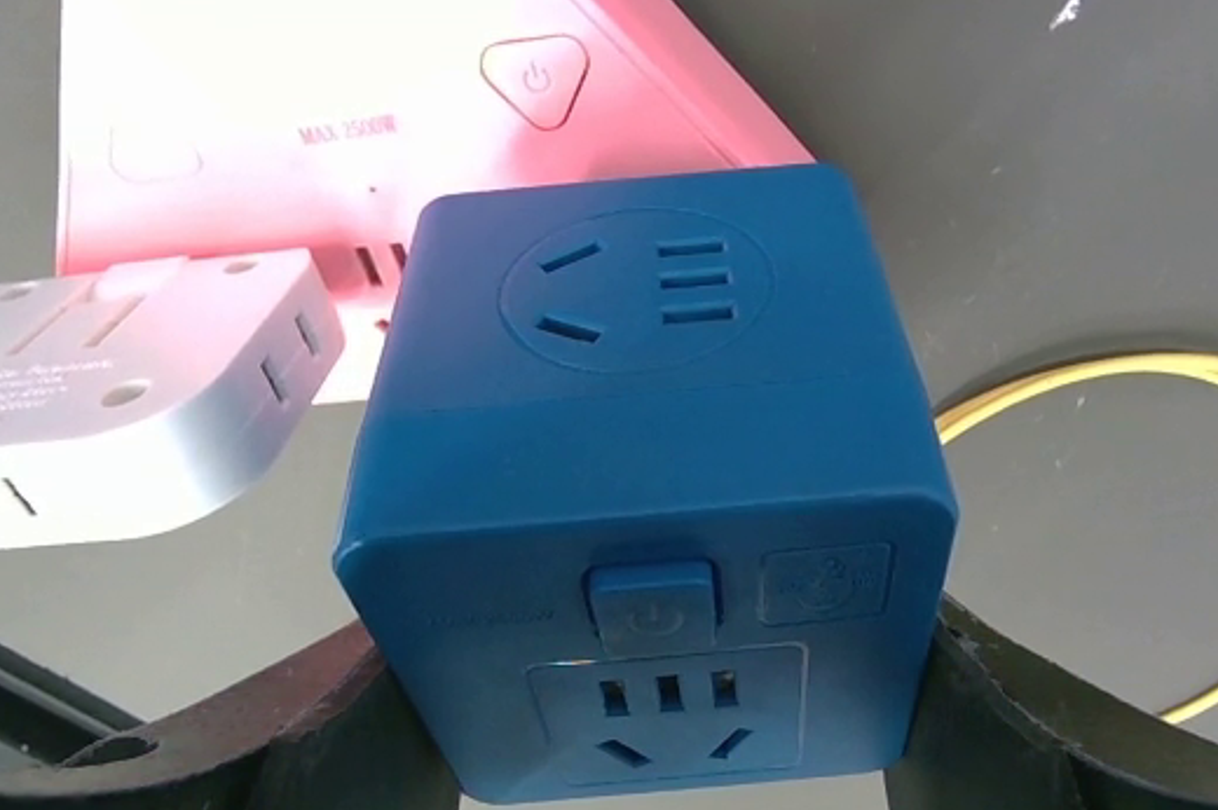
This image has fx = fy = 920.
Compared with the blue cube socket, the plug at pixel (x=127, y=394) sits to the left in the photo.
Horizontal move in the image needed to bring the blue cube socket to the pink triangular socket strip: left.
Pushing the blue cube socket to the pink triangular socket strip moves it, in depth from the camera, farther
